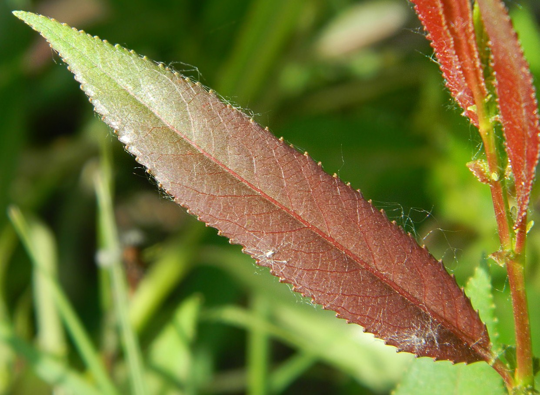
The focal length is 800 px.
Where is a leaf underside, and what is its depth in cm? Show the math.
Position in the image: (274, 202)
Endpoints: (18, 11), (488, 358)
Size in pixels = √((488 - 18)² + (358 - 11)²) = 584 px
Actual size ≈ 6.8 cm
Depth = focal length · actual size / size in pixels = 800 · 6.8 / 584 = 9.3 cm
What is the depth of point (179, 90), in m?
0.093
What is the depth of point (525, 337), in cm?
9.4
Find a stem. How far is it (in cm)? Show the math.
Position in the image: (511, 259)
Endpoints: (481, 106), (528, 386)
Size in pixels = √((528 - 481)² + (386 - 106)²) = 284 px
Actual size ≈ 3.3 cm
Depth = focal length · actual size / size in pixels = 800 · 3.3 / 284 = 9.3 cm
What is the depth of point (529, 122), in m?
0.084
